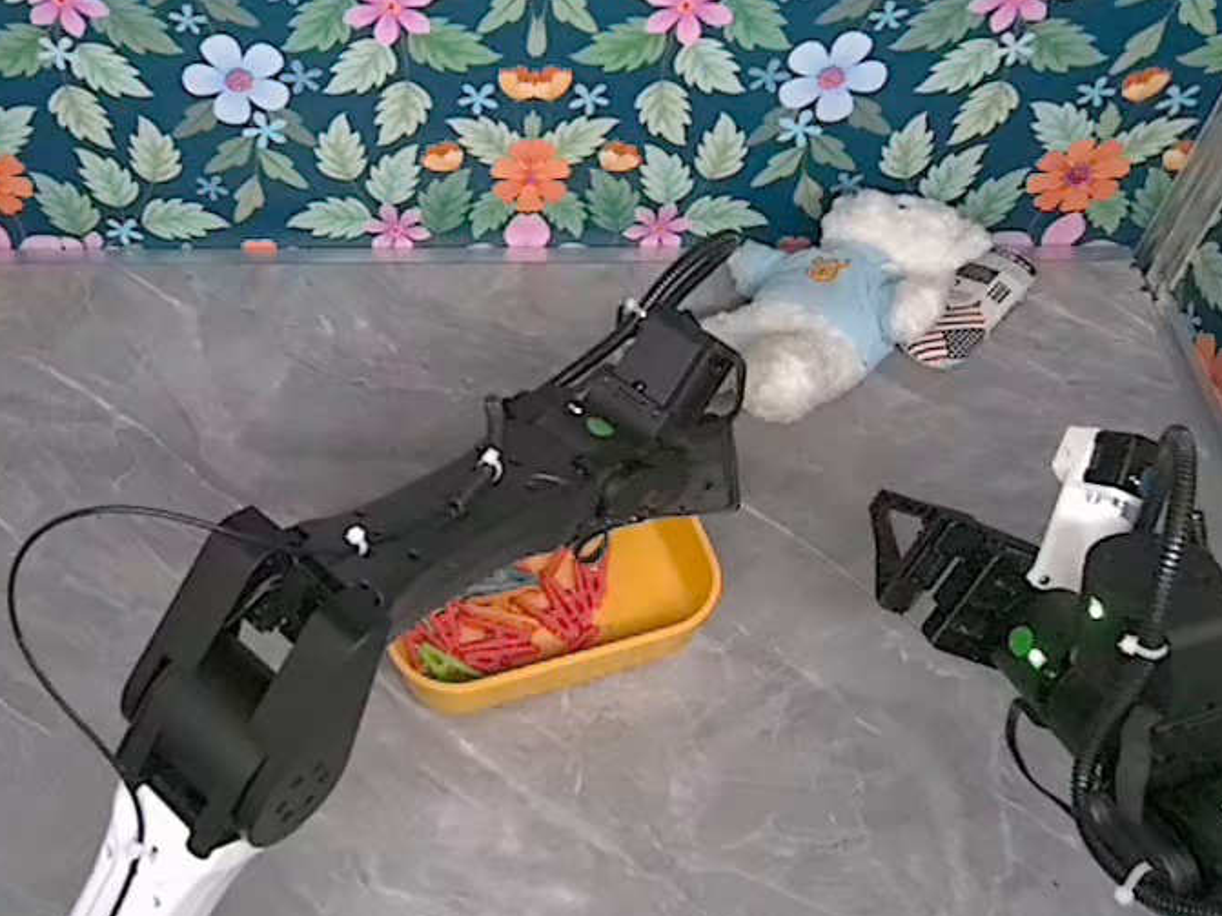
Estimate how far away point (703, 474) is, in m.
0.888
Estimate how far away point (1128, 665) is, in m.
0.573
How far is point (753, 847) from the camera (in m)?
0.890
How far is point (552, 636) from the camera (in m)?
0.974
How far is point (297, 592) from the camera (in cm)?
60.7
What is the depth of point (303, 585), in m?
0.603
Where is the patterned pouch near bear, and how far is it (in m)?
(984, 288), 1.159 m
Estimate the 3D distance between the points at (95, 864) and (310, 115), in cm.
69.1
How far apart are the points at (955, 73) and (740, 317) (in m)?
0.277
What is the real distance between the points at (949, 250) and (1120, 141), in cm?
20.4
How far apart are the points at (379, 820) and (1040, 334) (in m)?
0.712
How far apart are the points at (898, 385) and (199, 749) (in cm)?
75.2
